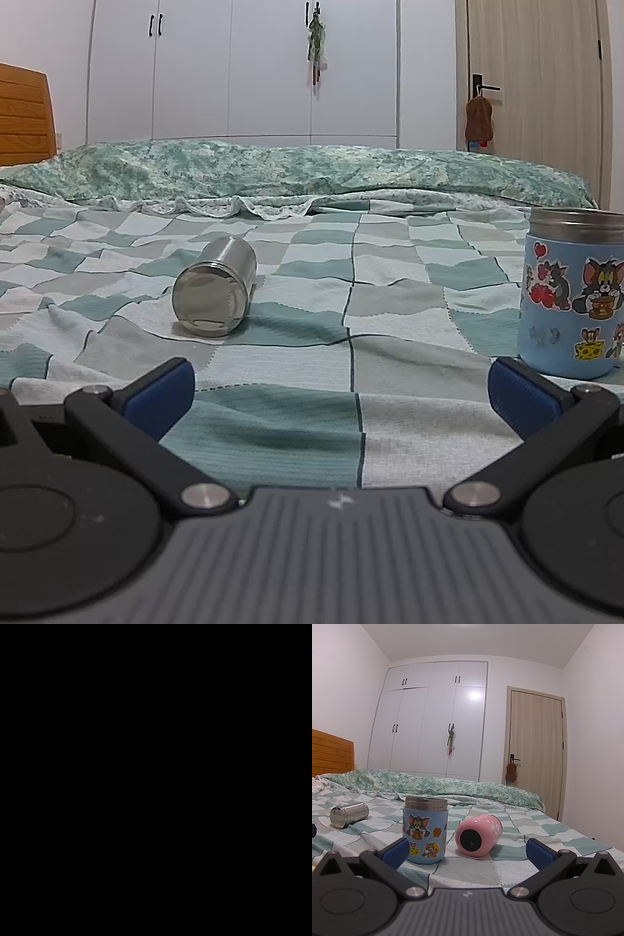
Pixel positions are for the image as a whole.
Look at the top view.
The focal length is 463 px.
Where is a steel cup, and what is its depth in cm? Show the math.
Position in the image: (215, 285)
Endpoints: (178, 277), (251, 294)
Size in pixels = √((251 - 178)² + (294 - 277)²) = 75 px
Actual size ≈ 6.2 cm
Distance = focal length × actual size / size in pixels = 463 × 6.2 / 75 = 38.3 cm
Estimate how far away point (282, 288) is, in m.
0.49
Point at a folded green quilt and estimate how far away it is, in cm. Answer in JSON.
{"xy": [283, 172], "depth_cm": 116.8}
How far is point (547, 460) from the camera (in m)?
0.07
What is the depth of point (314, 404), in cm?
23.1
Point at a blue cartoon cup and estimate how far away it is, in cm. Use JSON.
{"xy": [575, 296], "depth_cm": 26.6}
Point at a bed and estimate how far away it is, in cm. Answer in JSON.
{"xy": [376, 429], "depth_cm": 22.3}
